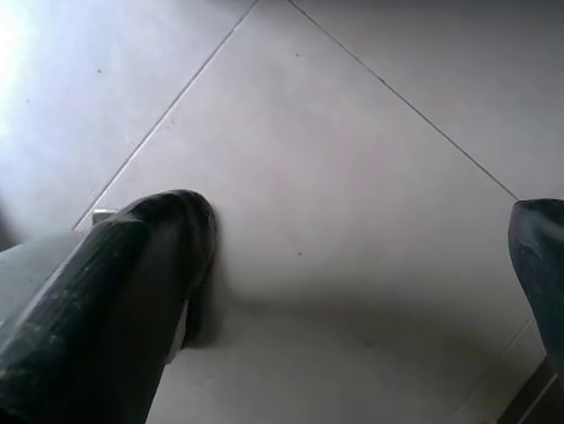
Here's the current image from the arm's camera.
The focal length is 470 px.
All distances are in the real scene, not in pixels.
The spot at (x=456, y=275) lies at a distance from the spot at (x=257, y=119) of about 35.5 centimetres.
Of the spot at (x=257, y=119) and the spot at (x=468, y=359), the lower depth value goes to the spot at (x=257, y=119).
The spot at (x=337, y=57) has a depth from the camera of 59.5 centimetres.
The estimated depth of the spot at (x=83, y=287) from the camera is 6.4 centimetres.
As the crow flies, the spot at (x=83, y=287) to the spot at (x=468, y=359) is 74.3 centimetres.
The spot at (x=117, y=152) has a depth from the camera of 60.6 centimetres.
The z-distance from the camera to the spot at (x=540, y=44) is 68.5 centimetres.
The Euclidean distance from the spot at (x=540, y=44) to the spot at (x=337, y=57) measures 34.7 centimetres.
